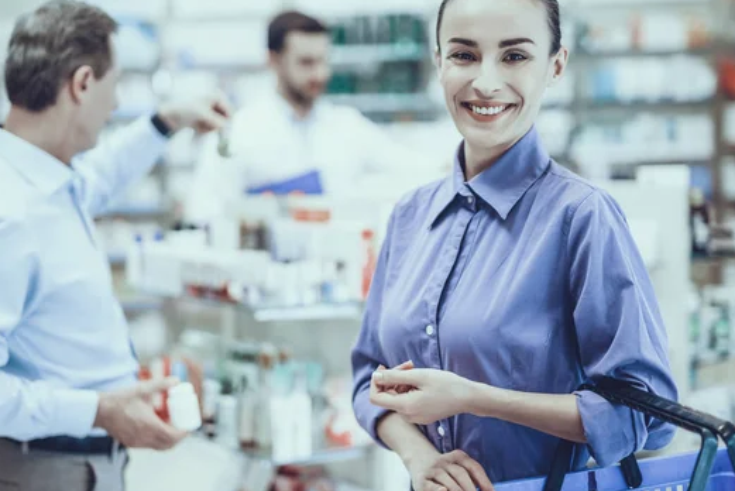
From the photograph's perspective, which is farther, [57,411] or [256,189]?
[256,189]

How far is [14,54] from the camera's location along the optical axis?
2038 millimetres

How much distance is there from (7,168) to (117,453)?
72 centimetres

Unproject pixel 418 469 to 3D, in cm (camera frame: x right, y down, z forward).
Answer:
(8, 36, 147)

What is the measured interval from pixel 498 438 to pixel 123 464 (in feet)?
3.81

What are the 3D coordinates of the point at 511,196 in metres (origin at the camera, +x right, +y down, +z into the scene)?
(0.23, -0.08, 1.47)

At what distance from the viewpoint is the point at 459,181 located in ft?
5.17

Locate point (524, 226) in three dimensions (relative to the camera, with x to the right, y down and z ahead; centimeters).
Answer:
(25, -3, 143)

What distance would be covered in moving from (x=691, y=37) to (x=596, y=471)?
7.38 meters

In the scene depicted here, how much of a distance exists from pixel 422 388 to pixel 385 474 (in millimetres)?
1855

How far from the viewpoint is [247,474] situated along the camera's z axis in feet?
11.0

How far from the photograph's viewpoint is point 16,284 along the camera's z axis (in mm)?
1875

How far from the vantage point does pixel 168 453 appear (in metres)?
3.85

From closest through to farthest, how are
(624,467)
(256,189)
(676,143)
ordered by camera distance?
(624,467) → (256,189) → (676,143)

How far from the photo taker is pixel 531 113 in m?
1.46

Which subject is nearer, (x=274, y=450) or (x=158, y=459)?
(x=274, y=450)

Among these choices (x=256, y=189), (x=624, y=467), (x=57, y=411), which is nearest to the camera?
(x=624, y=467)

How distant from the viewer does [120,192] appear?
2.76 metres

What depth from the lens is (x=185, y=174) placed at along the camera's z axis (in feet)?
27.9

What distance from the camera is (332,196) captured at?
3.15 metres

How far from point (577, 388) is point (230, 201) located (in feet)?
7.40

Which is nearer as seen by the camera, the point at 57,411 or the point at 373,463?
the point at 57,411

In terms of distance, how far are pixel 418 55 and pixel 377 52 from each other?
1.20 ft
